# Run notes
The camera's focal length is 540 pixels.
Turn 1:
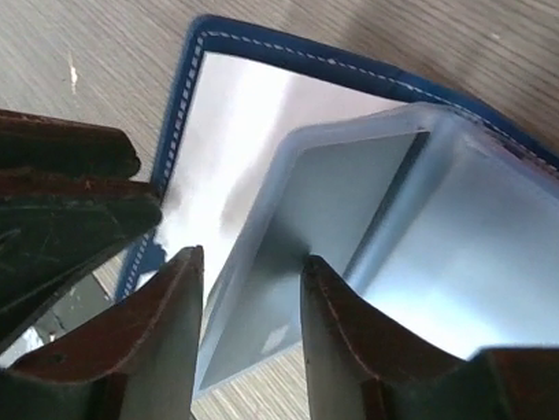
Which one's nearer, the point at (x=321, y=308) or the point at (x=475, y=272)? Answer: The point at (x=321, y=308) is nearer.
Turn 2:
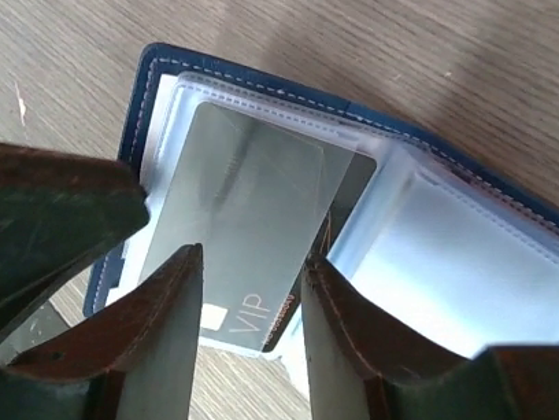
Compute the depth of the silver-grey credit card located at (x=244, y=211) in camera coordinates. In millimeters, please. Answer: That's 155mm.
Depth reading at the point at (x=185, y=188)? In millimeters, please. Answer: Roughly 152mm from the viewpoint.
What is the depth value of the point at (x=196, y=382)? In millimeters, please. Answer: 246mm or so.
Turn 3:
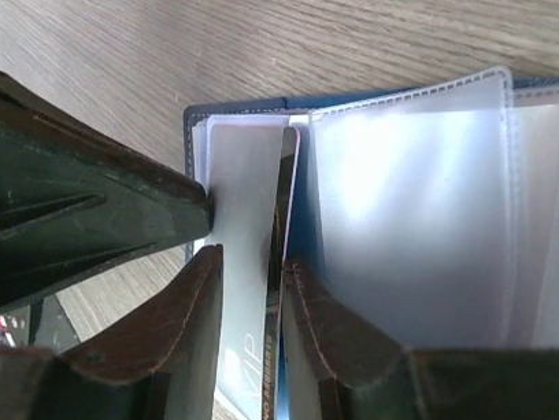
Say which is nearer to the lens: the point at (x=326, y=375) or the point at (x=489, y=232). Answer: The point at (x=326, y=375) is closer.
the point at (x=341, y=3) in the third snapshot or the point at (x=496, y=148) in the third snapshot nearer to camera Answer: The point at (x=496, y=148) in the third snapshot, I think.
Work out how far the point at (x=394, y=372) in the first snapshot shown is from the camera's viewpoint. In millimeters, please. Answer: Maybe 69mm.
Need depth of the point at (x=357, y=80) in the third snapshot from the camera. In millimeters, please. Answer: Approximately 137mm.
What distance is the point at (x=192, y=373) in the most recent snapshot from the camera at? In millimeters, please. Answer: 85mm.
